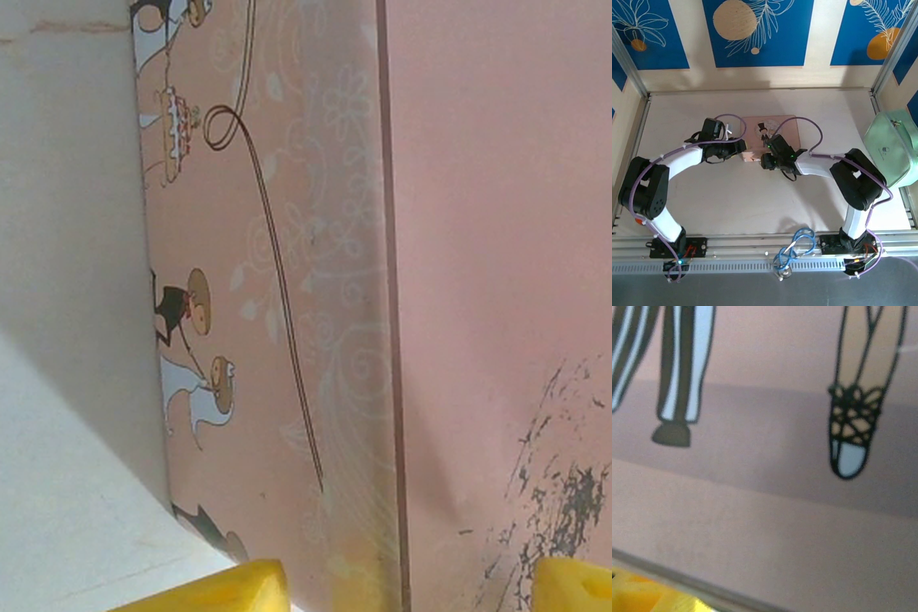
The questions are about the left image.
| the box at (526, 293) offset from fingertips | Right by 17 millimetres, up by 40 millimetres and forward by 19 millimetres. |
